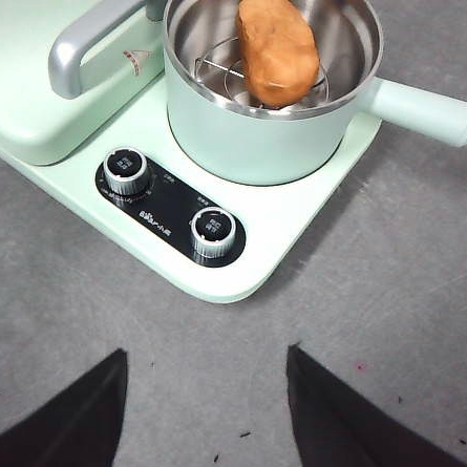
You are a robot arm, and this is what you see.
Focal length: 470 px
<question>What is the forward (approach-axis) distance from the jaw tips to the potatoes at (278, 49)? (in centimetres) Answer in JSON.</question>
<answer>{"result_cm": 25.9}</answer>
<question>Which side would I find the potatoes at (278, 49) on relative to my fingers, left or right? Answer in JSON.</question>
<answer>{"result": "right"}</answer>
